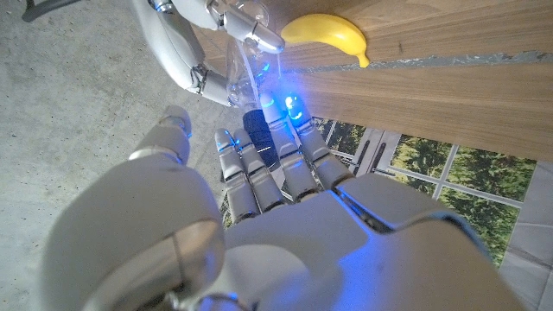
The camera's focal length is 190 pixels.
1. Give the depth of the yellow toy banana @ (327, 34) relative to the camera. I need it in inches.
11.9 inches
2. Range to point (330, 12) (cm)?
29.8 centimeters
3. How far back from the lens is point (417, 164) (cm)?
47.8 centimeters
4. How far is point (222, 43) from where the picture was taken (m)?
0.589 meters
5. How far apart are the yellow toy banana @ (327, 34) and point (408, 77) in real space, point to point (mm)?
160 millimeters
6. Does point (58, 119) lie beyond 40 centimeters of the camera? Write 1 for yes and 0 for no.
1
